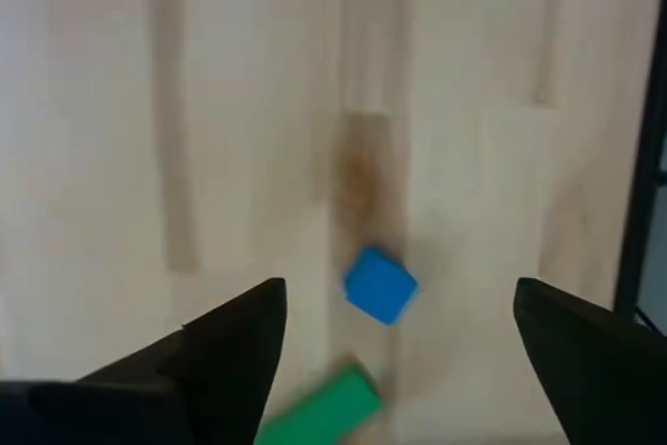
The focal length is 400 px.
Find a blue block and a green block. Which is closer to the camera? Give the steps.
Blue block: at (379, 283), depth: about 22.1 cm
Green block: at (335, 408), depth: about 24.7 cm
Comparison: 22.1 < 24.7
Answer: blue block
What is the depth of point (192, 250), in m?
0.229
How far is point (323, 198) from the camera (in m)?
0.236
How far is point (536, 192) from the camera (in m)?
0.257
